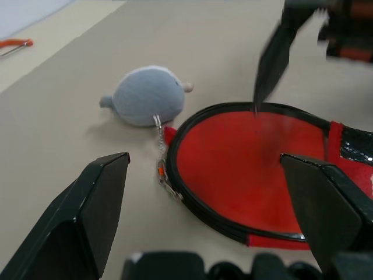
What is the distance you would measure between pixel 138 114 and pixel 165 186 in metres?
0.086

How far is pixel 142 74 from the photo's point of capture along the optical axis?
0.772 feet

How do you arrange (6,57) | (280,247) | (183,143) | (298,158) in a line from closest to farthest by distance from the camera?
(298,158) → (280,247) → (183,143) → (6,57)

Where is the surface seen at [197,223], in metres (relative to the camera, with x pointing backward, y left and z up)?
(-0.185, -0.009, -0.067)

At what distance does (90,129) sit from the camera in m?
0.262

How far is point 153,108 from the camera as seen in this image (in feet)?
0.805

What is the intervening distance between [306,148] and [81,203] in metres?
0.219

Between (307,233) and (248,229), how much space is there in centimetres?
9.6

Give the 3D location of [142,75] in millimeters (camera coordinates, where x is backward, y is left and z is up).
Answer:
(-235, 46, 67)

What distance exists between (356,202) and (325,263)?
0.023 m

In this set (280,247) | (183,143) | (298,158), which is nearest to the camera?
(298,158)

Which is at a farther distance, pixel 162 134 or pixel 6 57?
pixel 6 57

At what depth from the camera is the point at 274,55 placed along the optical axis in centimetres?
14.9

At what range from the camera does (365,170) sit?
0.663 ft

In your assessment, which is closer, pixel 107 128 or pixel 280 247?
pixel 280 247

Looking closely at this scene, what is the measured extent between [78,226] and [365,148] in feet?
0.824

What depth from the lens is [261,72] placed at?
0.489ft

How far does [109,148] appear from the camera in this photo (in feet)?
0.793

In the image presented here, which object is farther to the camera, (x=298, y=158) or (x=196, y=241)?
(x=196, y=241)

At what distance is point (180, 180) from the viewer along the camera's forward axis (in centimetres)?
20.4

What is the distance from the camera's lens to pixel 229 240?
17.5 centimetres

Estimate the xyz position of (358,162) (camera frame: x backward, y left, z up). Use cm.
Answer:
(-20.7, -15.7, -2.0)
